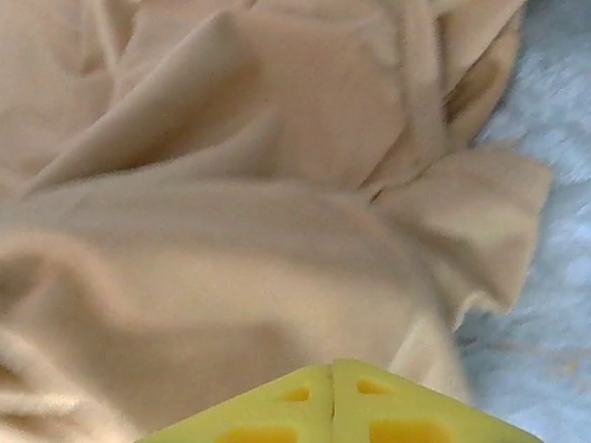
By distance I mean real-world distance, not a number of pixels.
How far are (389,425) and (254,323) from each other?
8.9cm

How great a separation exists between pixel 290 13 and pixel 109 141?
0.087 metres

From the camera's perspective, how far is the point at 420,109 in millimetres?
185

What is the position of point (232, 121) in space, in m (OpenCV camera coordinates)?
(-0.024, -0.038, 0.204)

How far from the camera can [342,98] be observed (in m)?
0.191

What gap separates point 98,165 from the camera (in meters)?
0.219

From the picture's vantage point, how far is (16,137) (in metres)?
0.339

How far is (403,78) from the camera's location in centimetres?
18.5

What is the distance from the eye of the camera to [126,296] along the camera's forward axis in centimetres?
15.1

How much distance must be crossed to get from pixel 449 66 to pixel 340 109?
4.1 cm

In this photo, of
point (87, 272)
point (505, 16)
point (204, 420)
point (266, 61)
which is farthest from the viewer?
point (266, 61)

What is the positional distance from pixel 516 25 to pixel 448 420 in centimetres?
15.4

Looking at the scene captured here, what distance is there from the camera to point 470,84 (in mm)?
187

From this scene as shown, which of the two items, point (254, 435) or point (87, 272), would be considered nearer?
point (254, 435)

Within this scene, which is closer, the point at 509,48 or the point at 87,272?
the point at 87,272

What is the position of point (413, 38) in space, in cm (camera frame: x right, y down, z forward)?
(4.1, -6.4, 18.3)

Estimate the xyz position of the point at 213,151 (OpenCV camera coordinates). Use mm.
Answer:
(-29, -26, 197)

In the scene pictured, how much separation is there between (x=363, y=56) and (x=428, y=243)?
6.8cm

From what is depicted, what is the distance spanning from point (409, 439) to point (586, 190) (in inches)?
5.40

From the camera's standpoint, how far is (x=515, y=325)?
189mm

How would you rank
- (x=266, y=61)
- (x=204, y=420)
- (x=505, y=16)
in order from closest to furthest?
1. (x=204, y=420)
2. (x=505, y=16)
3. (x=266, y=61)

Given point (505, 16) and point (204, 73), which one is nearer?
point (505, 16)

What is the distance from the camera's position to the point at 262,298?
0.513 feet
